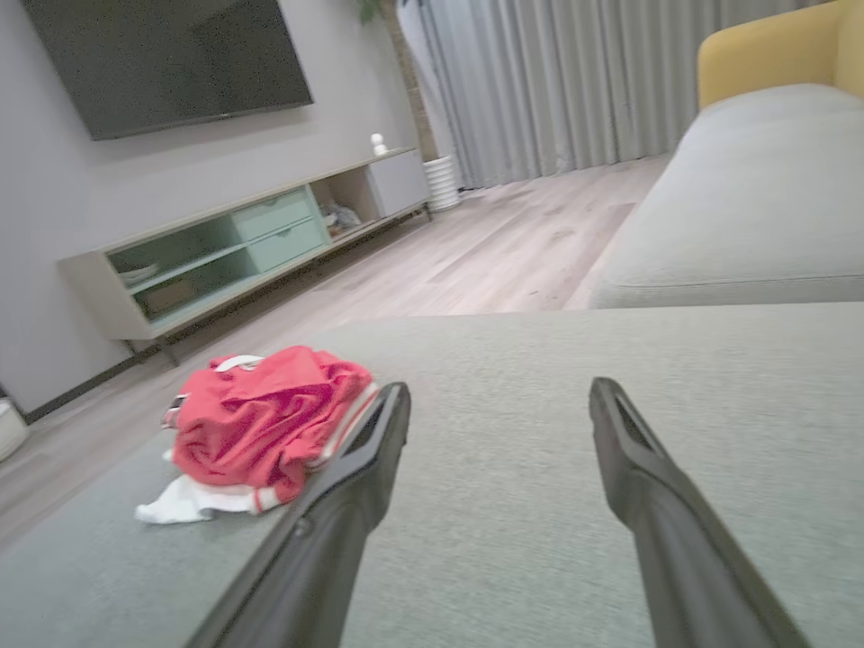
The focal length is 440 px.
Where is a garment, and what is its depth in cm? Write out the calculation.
Position in the image: (262, 415)
Edge pixels: (188, 521), (309, 348)
Size in the image = sqrt((309 - 188)^2 + (521 - 348)^2) = 211 px
Real size ≈ 15.5 cm
Depth = focal length * real size / size in the image = 440 * 15.5 / 211 = 32.3 cm
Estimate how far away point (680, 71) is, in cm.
289.8
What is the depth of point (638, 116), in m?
3.129
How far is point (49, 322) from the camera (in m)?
1.618
